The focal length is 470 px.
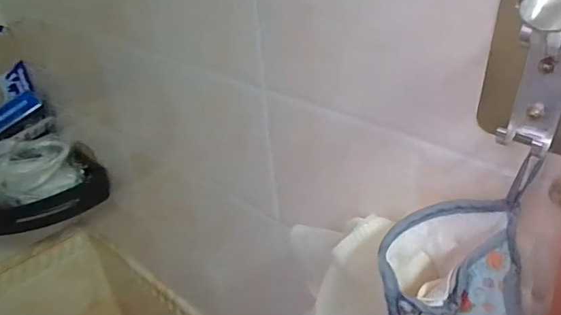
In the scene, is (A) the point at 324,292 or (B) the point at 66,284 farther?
(B) the point at 66,284

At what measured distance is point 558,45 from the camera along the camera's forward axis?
214 mm

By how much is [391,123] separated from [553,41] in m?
0.141

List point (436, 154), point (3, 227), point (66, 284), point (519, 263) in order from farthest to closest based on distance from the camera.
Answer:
point (66, 284), point (3, 227), point (436, 154), point (519, 263)

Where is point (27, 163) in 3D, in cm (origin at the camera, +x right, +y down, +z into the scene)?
(-38.4, 1.0, 73.4)

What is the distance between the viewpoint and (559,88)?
24.2cm

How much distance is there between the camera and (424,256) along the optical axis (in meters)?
0.321

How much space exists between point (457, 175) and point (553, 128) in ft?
0.236

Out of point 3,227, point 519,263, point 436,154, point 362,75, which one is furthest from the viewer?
point 3,227

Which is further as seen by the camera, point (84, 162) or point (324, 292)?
point (84, 162)

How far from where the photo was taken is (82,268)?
979mm

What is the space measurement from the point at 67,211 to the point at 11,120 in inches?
6.18

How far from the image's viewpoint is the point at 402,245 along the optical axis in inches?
11.95

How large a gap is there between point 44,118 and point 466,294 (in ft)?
2.345

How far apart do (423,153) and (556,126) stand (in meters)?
0.094

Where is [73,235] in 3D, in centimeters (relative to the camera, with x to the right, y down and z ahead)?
(-40.1, 15.1, 93.2)

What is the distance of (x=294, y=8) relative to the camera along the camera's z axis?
369 millimetres

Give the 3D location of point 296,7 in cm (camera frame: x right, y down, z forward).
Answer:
(1.3, -11.7, 36.7)

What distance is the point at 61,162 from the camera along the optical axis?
0.729 meters

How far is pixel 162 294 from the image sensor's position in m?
0.790

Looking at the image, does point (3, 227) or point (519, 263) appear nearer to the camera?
point (519, 263)

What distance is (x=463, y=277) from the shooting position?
0.286m

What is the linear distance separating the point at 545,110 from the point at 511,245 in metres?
0.084
